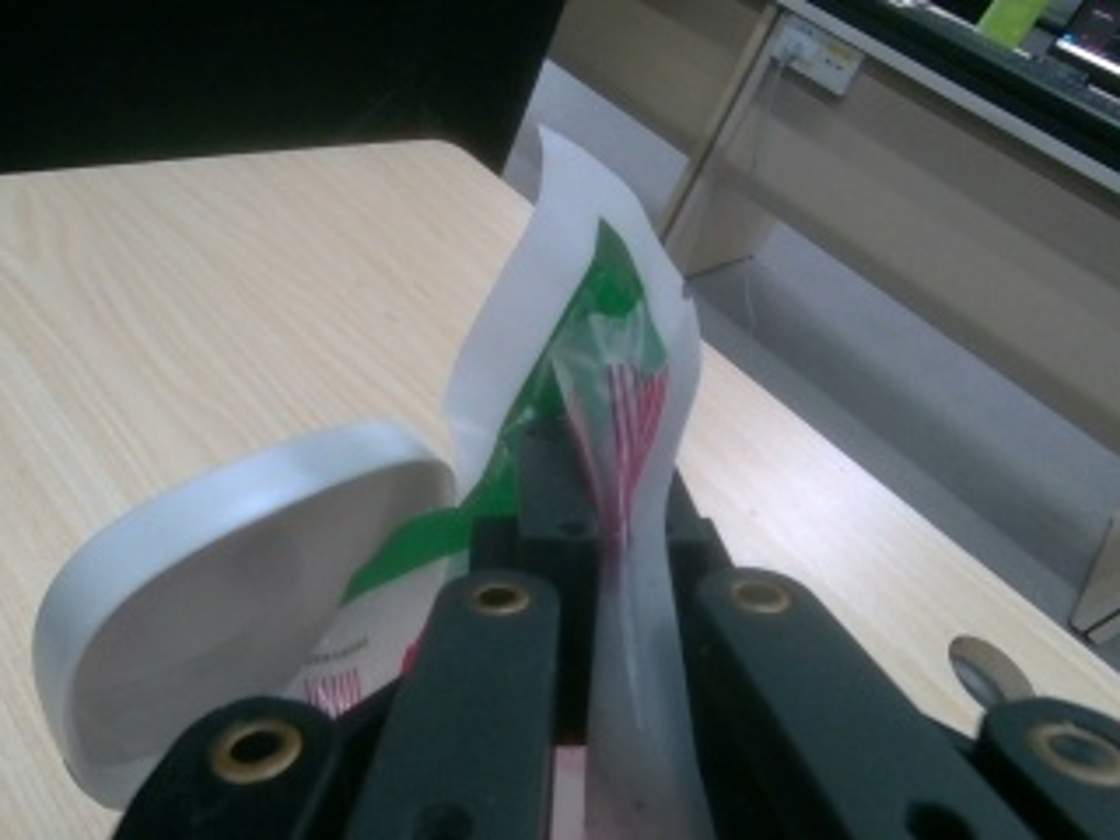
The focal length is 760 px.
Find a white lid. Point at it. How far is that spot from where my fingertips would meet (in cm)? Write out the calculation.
Where the fingertips would meet: pixel (570, 464), depth: about 11.2 cm
White lid: pixel (194, 600), depth: about 11.0 cm
Ahead = object depth - fingertip depth = 11.0 - 11.2 = -0.2 cm
Right of the fingertips: about -5.5 cm
Down from the fingertips: about 2.0 cm
Straight-line distance = sqrt(ahead^2 + right^2 + down^2) = sqrt((-0.2)^2 + (-5.5)^2 + 2.0^2) = 5.9 cm
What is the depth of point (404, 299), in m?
0.47
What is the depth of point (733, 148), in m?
1.72
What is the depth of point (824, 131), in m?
1.57
